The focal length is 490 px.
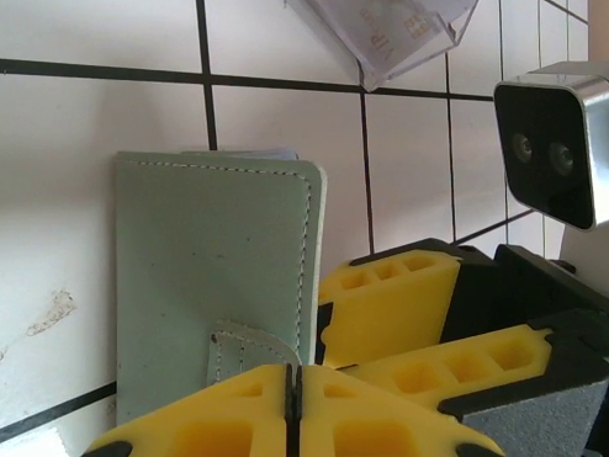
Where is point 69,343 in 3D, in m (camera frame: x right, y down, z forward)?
(-0.071, 0.035, 0.145)

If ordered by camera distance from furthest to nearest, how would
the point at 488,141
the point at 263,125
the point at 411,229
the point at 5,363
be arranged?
1. the point at 488,141
2. the point at 411,229
3. the point at 263,125
4. the point at 5,363

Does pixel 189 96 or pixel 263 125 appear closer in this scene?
pixel 189 96

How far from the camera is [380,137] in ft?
0.87

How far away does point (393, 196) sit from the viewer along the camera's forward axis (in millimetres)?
279

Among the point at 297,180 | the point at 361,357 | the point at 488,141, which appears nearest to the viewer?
the point at 297,180

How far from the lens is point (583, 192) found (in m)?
0.14

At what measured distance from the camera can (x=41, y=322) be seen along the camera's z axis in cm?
13.8

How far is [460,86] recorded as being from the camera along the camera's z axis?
1.111 feet

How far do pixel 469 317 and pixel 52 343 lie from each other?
0.14 metres

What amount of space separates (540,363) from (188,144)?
0.421 feet

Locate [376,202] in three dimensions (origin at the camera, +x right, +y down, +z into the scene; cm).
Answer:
(3.9, -1.4, 26.6)

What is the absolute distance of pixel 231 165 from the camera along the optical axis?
0.395ft

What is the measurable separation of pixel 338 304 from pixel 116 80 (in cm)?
10.1

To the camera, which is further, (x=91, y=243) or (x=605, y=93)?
(x=91, y=243)

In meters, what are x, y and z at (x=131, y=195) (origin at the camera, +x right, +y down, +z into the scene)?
(-0.052, -0.010, 0.145)

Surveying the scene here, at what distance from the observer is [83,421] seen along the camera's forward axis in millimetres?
149

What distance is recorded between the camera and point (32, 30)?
0.433ft

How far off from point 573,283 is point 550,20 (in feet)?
1.43

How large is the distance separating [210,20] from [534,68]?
0.38m

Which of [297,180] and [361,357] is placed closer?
[297,180]

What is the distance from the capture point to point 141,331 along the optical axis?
145 mm

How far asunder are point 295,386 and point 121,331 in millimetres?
89
